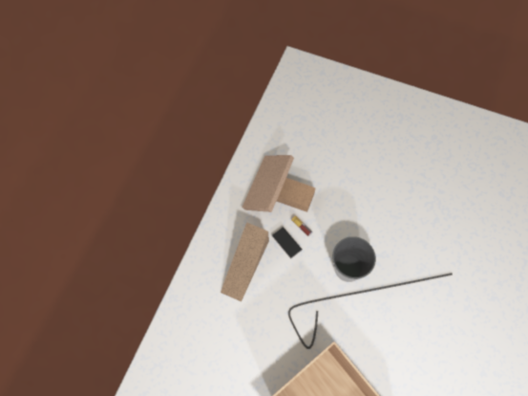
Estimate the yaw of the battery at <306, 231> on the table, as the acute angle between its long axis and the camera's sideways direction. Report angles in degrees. About 47 degrees.
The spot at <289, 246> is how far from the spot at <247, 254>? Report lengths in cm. About 9.1 centimetres.
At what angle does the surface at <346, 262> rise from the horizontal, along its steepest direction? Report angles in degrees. About 1 degree.
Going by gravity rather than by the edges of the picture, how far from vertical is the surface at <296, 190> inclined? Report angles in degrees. About 90 degrees.
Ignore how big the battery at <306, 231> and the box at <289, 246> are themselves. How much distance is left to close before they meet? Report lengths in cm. About 2.2 centimetres.
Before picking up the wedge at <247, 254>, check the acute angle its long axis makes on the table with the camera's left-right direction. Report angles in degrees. About 66 degrees.
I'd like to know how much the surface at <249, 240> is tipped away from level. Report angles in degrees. About 26 degrees.
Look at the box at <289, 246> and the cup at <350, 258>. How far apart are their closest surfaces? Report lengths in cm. About 6.9 centimetres.
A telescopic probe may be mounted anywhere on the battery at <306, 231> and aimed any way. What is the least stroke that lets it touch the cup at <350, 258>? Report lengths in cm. About 7.1 centimetres.
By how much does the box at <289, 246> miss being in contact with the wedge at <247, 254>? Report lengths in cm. About 1.0 centimetres.
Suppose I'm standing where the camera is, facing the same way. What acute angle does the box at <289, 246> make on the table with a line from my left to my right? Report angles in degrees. About 52 degrees.
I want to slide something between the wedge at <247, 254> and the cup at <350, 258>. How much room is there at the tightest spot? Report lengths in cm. About 13.0 centimetres.
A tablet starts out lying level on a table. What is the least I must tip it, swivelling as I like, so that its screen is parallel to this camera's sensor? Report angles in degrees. About 23 degrees.
